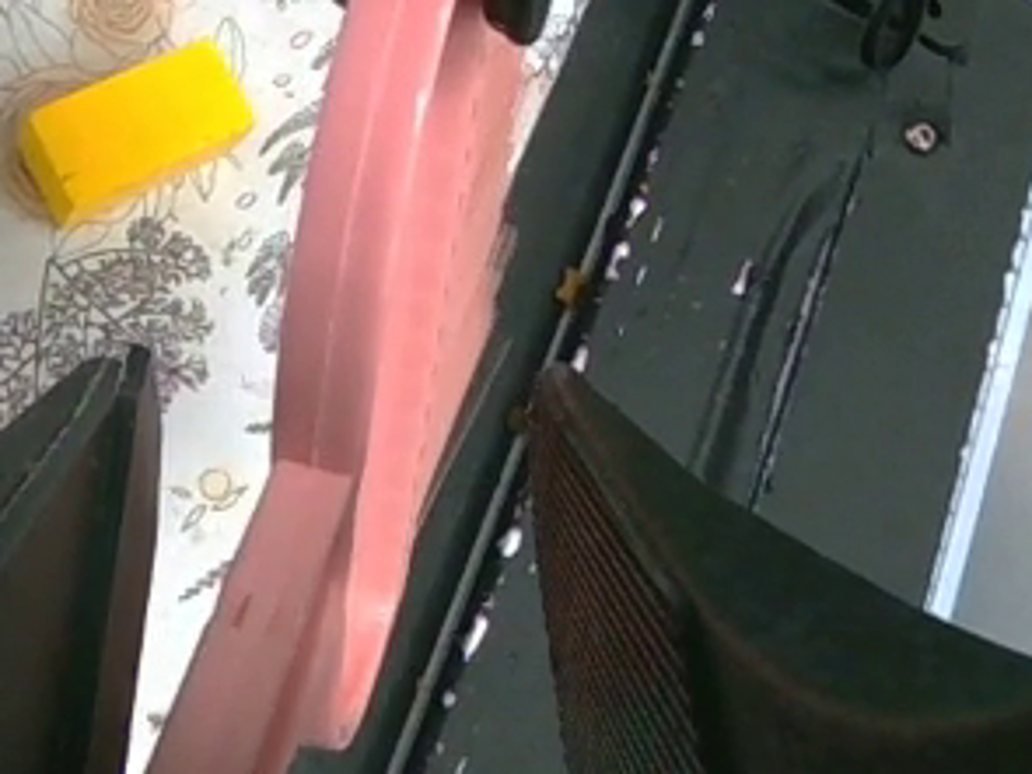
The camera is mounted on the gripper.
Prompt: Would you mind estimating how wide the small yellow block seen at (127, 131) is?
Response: About 1.0 inches.

